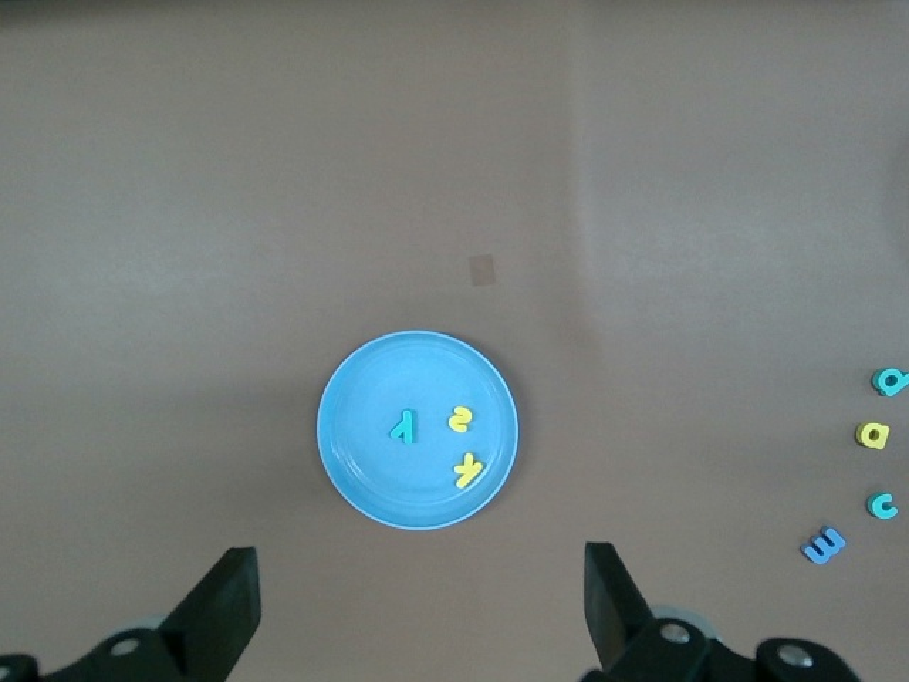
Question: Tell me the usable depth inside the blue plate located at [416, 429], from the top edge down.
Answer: about 17 millimetres

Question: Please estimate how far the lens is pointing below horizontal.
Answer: about 85°

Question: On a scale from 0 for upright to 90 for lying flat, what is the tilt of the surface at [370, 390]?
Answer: about 81°

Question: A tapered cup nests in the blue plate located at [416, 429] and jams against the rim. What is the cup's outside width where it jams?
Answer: about 188 millimetres

